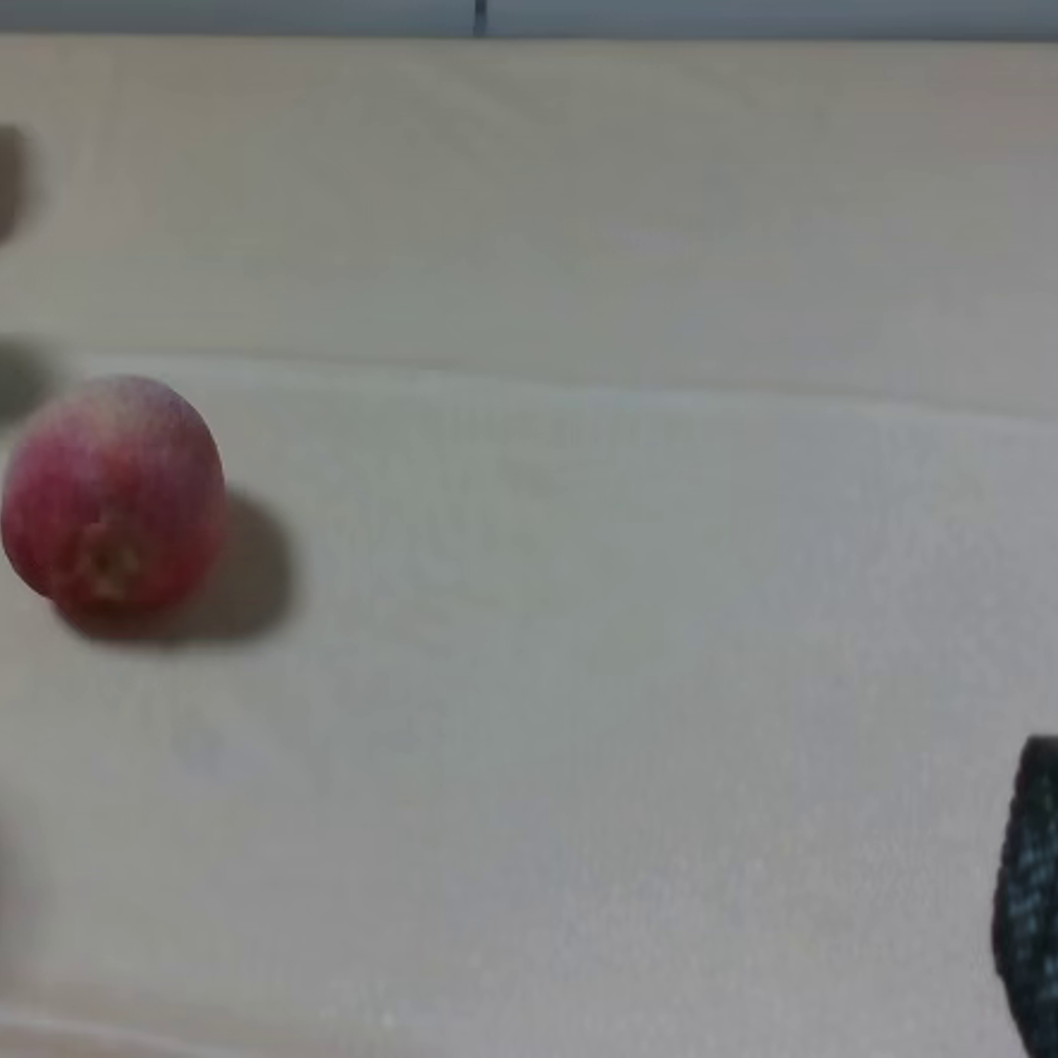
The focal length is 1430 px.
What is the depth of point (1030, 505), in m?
0.477
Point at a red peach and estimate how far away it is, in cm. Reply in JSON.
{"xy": [113, 521], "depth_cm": 41.9}
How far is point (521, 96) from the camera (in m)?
0.642
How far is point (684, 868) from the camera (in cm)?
39.5
